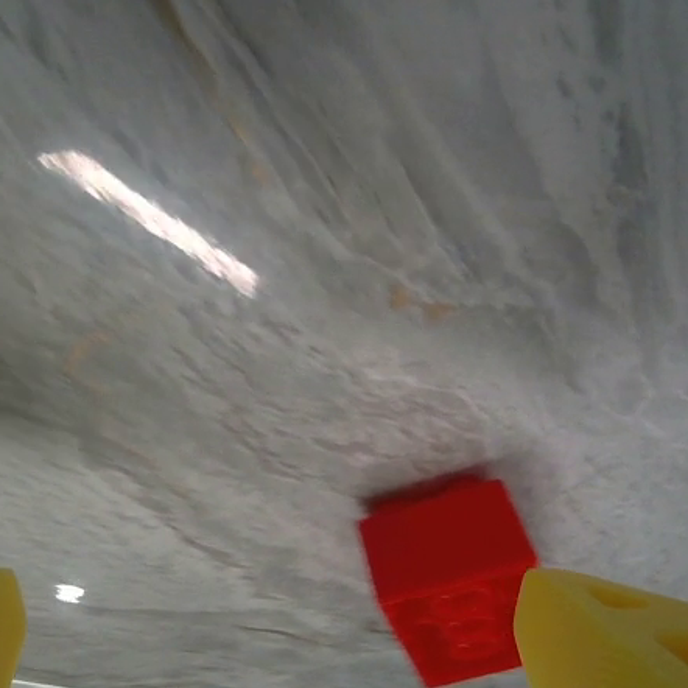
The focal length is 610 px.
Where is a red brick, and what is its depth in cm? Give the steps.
Location: (450, 575)
Edge pixels: (379, 602), (535, 556)
Apparent size = √((535 - 379)² + (602 - 556)²) = 163 px
Actual size ≈ 3.1 cm
Depth = focal length · actual size / apparent size = 610 · 3.1 / 163 = 11.6 cm
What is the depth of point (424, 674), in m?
0.15
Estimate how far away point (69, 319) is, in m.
0.09
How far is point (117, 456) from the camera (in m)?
0.11
